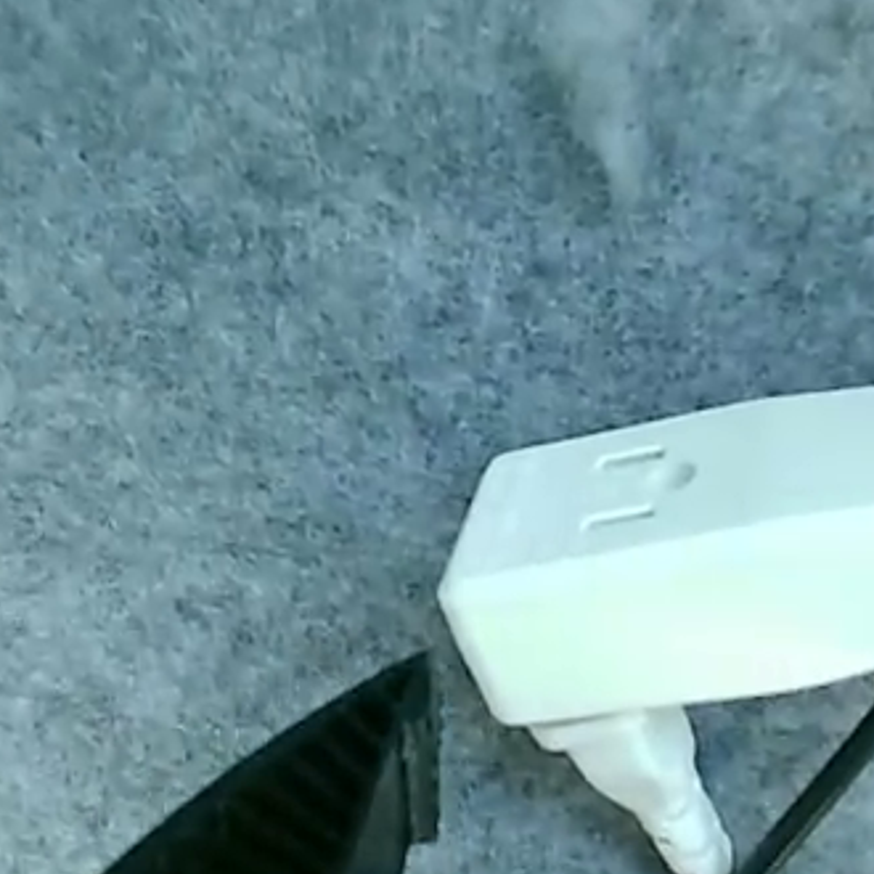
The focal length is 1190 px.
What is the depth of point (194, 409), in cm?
16.8
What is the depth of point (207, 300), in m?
0.164
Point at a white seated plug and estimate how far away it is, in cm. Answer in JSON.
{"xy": [740, 552], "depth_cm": 11.5}
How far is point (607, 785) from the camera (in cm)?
14.5
